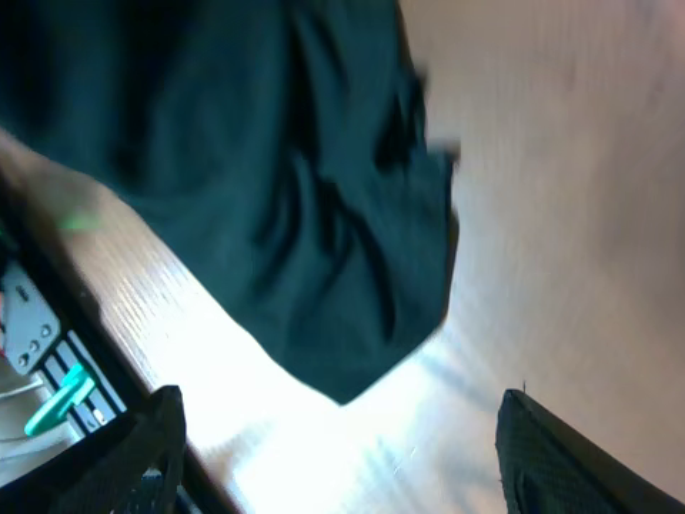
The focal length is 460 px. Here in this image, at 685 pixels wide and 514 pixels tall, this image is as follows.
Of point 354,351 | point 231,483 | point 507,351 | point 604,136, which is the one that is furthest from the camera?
point 231,483

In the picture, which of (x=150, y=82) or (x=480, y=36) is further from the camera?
(x=150, y=82)

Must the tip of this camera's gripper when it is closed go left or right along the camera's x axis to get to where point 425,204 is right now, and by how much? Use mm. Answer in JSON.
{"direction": "right", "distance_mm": 45}

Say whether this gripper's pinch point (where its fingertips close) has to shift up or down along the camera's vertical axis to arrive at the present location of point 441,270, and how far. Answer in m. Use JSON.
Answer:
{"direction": "up", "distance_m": 0.027}

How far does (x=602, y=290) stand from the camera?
0.762 ft

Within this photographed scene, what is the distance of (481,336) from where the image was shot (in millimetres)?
257

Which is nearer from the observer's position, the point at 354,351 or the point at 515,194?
the point at 515,194

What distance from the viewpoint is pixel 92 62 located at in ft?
0.90

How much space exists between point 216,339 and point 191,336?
0.02 m

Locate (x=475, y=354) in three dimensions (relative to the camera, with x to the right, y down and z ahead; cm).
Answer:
(7.5, 5.5, 25.9)

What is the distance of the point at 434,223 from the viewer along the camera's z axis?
0.827 ft

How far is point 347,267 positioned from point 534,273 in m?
0.10

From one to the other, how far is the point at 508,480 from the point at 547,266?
0.572ft

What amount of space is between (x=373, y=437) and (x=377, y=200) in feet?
0.48

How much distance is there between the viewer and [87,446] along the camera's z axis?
71 millimetres

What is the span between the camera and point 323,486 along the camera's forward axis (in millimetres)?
306

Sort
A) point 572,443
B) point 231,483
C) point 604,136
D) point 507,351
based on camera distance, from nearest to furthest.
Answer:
point 572,443 < point 604,136 < point 507,351 < point 231,483

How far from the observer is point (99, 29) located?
27.1cm

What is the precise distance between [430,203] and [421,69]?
0.244 ft

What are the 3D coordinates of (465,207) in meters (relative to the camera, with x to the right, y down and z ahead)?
(0.067, -0.027, 0.253)

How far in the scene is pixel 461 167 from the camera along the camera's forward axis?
25.1cm

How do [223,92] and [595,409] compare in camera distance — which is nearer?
[595,409]

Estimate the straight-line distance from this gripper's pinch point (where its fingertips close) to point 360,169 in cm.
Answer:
18.1

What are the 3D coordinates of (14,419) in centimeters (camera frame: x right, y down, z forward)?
(-27.4, 13.6, 38.5)

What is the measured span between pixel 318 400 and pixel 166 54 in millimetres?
237

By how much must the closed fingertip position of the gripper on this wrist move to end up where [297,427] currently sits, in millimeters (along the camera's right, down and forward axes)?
(-30, 79, 213)

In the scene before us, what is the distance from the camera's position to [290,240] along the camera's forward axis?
0.27 meters
